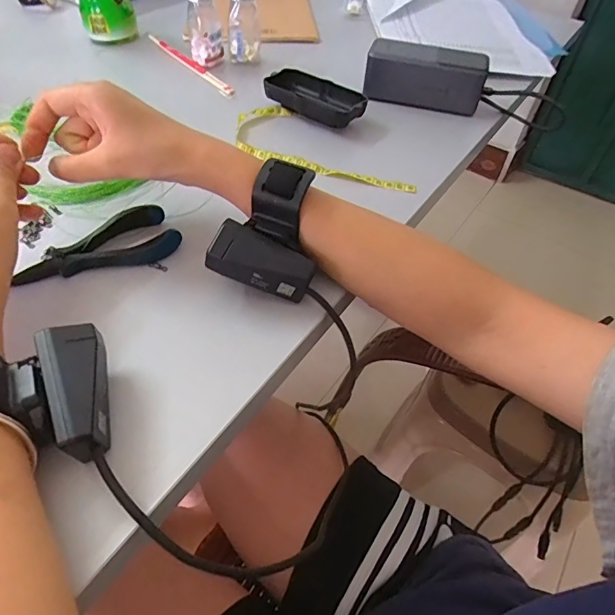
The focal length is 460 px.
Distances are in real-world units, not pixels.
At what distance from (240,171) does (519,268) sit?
1.329 meters

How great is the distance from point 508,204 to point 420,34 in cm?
89.0

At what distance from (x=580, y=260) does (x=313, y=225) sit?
49.87 inches

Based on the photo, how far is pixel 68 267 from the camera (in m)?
0.327

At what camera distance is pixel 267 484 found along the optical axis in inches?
18.39

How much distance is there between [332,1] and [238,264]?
0.592m

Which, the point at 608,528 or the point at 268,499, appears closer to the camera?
the point at 608,528

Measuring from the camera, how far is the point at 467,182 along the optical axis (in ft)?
4.500

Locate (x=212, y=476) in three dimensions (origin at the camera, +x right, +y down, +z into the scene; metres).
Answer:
(-0.100, 0.176, 0.479)

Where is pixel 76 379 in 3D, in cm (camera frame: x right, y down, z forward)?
(-12.0, 3.8, 23.8)

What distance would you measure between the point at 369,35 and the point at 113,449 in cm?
60.5

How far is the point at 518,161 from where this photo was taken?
1332mm

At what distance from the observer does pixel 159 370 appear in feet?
0.950

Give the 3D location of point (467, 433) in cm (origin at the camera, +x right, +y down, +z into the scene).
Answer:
(22.0, 17.3, 62.9)

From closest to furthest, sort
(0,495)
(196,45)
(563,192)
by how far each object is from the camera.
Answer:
(0,495) → (196,45) → (563,192)

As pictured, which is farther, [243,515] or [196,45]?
[196,45]

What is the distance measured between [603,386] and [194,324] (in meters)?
0.248

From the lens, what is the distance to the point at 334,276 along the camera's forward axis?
0.327m

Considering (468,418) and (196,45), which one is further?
(468,418)

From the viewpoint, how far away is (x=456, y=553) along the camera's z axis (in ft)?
1.455

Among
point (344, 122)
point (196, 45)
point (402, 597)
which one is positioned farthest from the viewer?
point (196, 45)

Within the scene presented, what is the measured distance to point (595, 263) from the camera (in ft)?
4.165

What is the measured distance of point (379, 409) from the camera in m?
1.245
